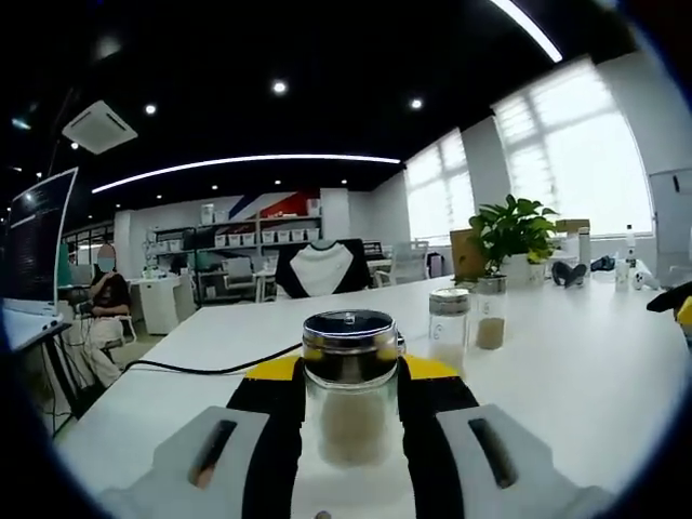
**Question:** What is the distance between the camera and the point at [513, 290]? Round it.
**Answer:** approximately 69 cm

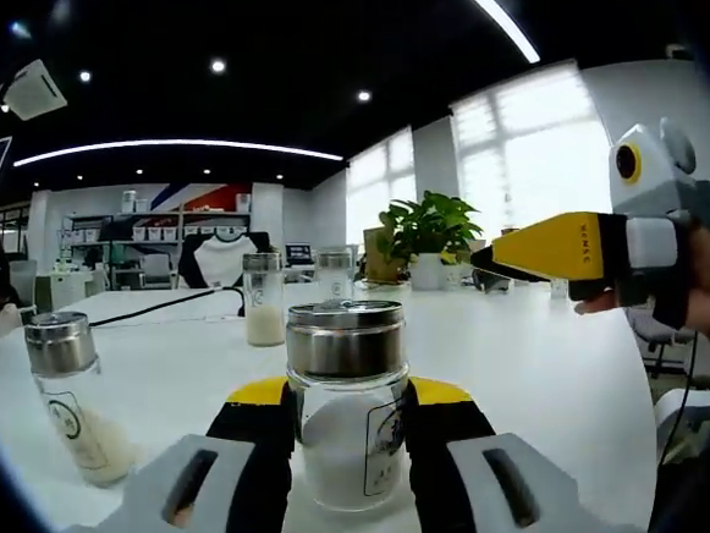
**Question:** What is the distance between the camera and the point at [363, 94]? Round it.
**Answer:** approximately 241 cm

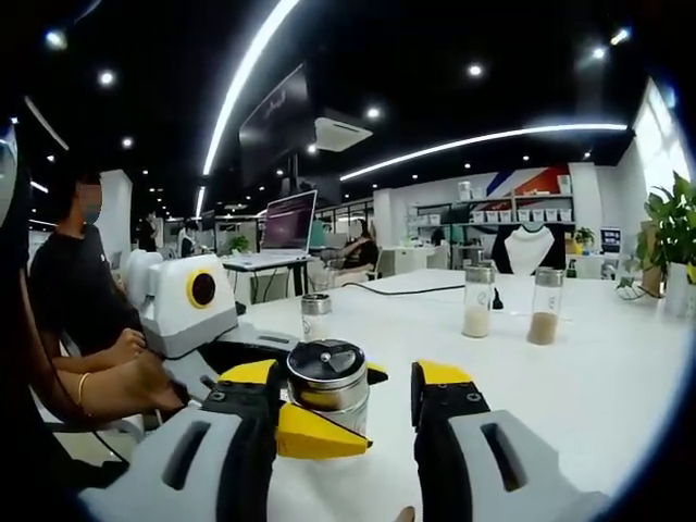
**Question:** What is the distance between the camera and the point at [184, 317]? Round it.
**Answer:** approximately 12 cm

